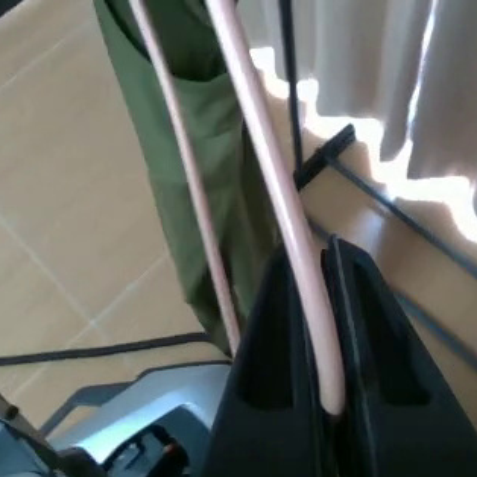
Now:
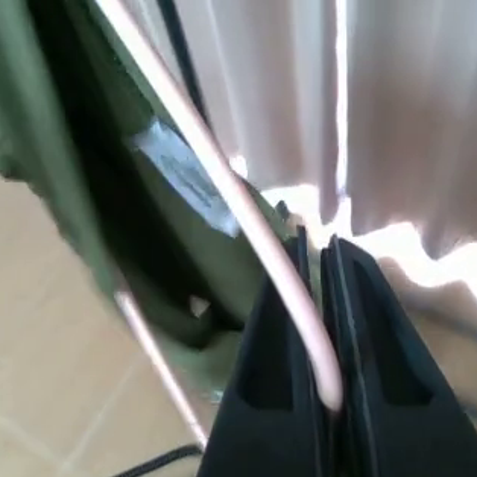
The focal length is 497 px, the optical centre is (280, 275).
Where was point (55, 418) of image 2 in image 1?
[93, 279]
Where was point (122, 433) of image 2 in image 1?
[148, 307]
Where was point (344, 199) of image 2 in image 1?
[408, 140]
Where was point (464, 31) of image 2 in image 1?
out of view
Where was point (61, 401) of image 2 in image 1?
[101, 266]
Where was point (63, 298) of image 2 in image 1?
[122, 173]
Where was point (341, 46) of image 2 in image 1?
out of view
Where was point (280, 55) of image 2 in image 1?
out of view
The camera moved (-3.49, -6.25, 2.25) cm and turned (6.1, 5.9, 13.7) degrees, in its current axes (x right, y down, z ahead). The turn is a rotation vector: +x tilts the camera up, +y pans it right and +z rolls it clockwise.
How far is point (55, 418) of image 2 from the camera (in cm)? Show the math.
In image 1: (93, 279)
Lens distortion: small
Without the rotation = (93, 279) rotated by (-6.1, -5.9, -13.7) degrees = (43, 386)
Disparity in y = 386 - 418 = -32 px
Pixels from centre = 386 - 275 = 111 px
Depth = (focal length × move down - pixels from centre × move ahead) / disparity = (497 × (-6.25) - 111 × 2.25) / (-32) = (-3106.25 - 249.75) / (-32) = -3356 / (-32) = 104.9 cm
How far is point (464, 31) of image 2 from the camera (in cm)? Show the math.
In image 1: out of view, so can't triangulate
Depth by eye ≈ 57.0 cm
